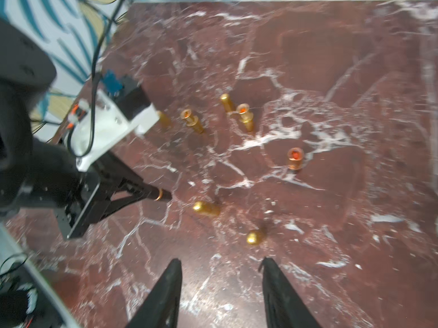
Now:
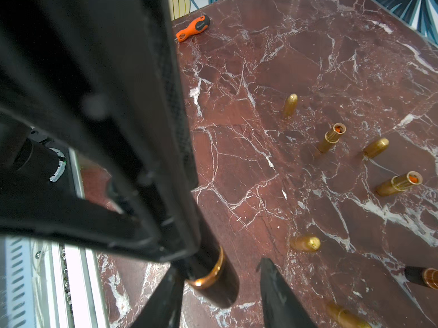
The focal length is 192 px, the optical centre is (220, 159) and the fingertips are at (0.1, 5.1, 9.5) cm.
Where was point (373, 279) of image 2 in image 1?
[273, 192]
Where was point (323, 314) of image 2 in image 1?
[254, 245]
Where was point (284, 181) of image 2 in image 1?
[187, 174]
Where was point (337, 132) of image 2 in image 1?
[187, 116]
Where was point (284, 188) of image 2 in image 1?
[189, 179]
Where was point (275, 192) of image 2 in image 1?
[185, 186]
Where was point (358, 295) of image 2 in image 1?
[270, 212]
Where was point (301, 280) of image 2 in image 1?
[230, 234]
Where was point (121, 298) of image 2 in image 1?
out of view
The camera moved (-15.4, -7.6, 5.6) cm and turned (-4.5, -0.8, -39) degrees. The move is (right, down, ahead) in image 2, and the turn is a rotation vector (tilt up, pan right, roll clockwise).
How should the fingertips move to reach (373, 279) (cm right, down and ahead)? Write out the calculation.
Match in image 1: (273, 192)
Lens distortion: small
Without the rotation = (273, 192) rotated by (4.5, 0.8, 39) degrees = (247, 204)
Parallax in x = 247 - 373 = -126 px
Pixels from centre = 247 - 220 = 27 px
Depth = (focal length * move right - pixels from centre * move ahead) / parallax = (192 * (-15.4) - 27 * 5.6) / (-126) = (-2956.8 - 151.2) / (-126) = -3108 / (-126) = 24.7 cm
Right of the camera ~ 19.8 cm
Down from the camera ~ 14.4 cm
From the fingertips = (right, down, depth) - fingertips = (19.8, 14.4, 24.7) - (0.1, 5.1, 9.5) = (19.7, 9.3, 15.2) cm
Is that point where the fingertips would close? no
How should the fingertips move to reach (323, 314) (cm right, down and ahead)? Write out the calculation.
Match in image 1: (254, 245)
Lens distortion: small
Without the rotation = (254, 245) rotated by (4.5, 0.8, 39) degrees = (200, 231)
Parallax in x = 200 - 323 = -123 px
Pixels from centre = 200 - 220 = -20 px
Depth = (focal length * move right - pixels from centre * move ahead) / parallax = (192 * (-15.4) - (-20) * 5.6) / (-123) = (-2956.8 - (-112)) / (-123) = -2844.8 / (-123) = 23.1 cm
Right of the camera ~ 12.4 cm
Down from the camera ~ 17.5 cm
From the fingertips = (right, down, depth) - fingertips = (12.4, 17.5, 23.1) - (0.1, 5.1, 9.5) = (12.3, 12.4, 13.6) cm
Is that point where the fingertips would close? no
